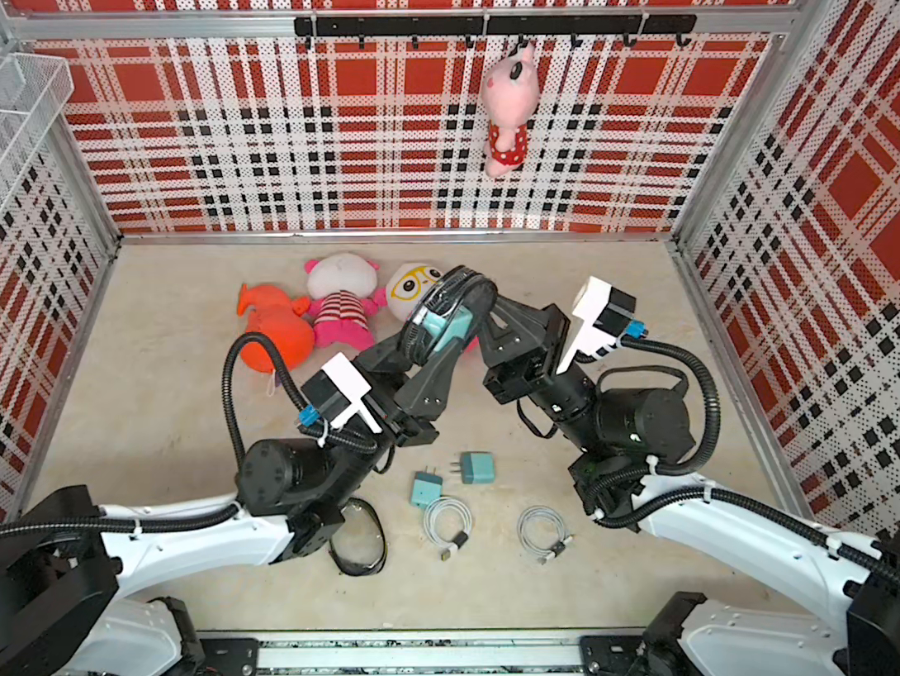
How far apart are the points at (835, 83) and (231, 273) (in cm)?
103.5
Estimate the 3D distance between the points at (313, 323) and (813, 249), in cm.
78.8
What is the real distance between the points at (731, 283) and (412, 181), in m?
0.630
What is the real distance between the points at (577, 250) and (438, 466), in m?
0.569
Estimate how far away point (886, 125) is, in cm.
78.8
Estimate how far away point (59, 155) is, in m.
1.069
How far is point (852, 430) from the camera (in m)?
0.850
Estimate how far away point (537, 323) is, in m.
0.584
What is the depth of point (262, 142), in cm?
111.6
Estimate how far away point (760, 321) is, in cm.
104.8
